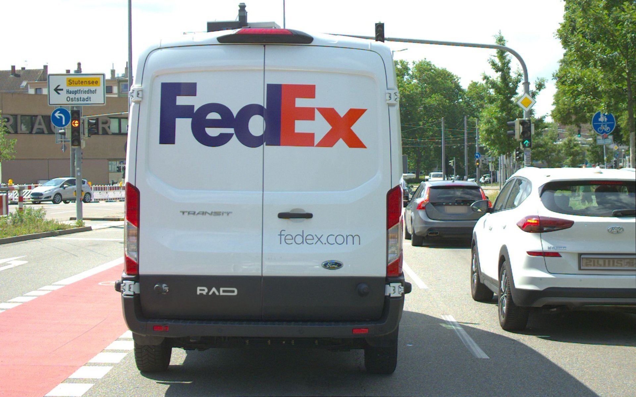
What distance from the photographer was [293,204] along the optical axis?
7568mm

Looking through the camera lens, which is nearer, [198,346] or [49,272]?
[198,346]

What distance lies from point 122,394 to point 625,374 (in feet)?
13.0

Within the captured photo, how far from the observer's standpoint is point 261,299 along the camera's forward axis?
7583 mm

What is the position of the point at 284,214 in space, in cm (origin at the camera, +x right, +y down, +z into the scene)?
(-21, 13, 757)

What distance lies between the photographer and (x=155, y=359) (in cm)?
828

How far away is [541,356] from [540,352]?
211 mm

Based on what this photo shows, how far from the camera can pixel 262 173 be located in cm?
763

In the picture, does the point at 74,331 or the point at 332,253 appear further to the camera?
the point at 74,331

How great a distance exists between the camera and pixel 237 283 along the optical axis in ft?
24.8

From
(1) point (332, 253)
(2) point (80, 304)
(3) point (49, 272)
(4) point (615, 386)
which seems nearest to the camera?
(1) point (332, 253)

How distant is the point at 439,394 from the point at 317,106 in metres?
2.21

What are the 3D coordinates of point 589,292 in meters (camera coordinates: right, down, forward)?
(2.51, 0.90, 10.40)

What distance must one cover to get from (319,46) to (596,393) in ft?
10.4

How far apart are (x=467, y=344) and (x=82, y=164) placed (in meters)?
61.3

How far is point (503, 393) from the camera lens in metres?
8.10

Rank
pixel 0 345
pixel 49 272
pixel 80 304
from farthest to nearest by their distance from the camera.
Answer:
1. pixel 49 272
2. pixel 80 304
3. pixel 0 345

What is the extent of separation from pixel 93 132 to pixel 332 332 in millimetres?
64113

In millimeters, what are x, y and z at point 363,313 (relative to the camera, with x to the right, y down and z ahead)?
(316, 790, 7575)

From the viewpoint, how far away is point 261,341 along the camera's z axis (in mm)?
7445

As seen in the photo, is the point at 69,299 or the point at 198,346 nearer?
the point at 198,346

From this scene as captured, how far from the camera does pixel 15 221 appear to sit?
26.7 metres

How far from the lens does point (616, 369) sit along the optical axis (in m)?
9.20
